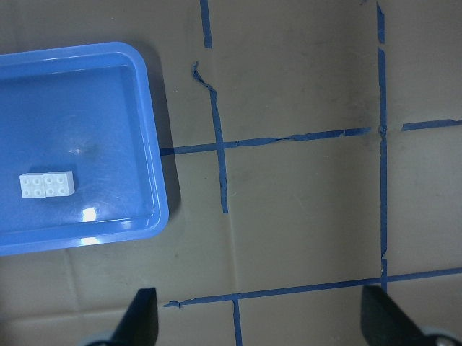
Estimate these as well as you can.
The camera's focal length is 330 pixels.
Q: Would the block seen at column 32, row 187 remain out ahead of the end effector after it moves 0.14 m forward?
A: yes
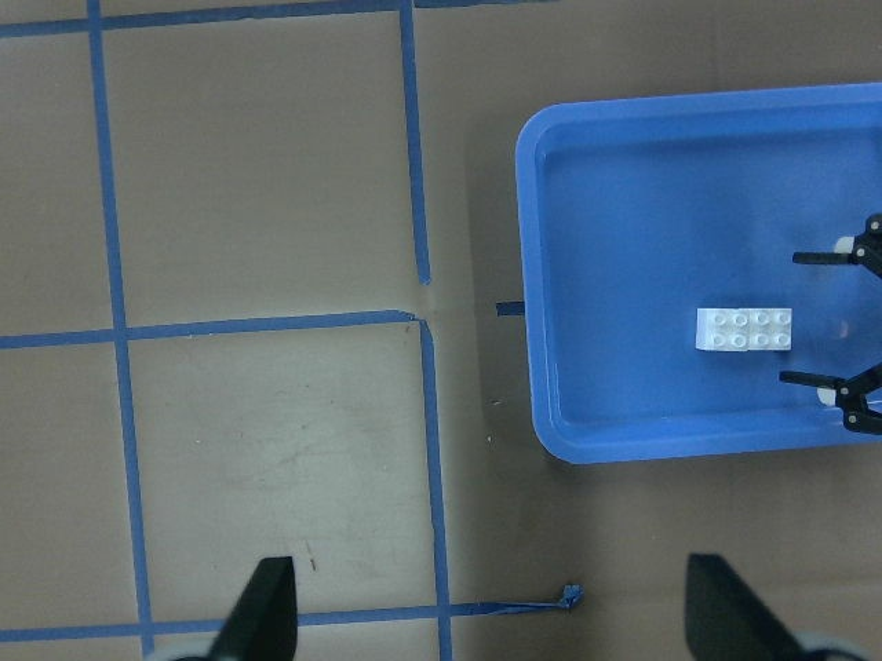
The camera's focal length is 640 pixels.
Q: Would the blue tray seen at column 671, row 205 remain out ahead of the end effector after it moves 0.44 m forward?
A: no
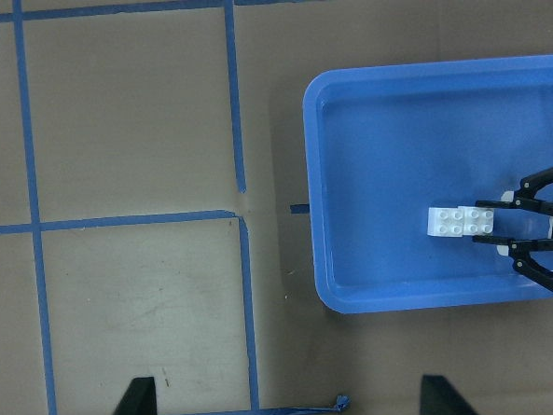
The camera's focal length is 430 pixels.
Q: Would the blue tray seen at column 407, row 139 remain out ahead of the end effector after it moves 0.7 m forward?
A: no
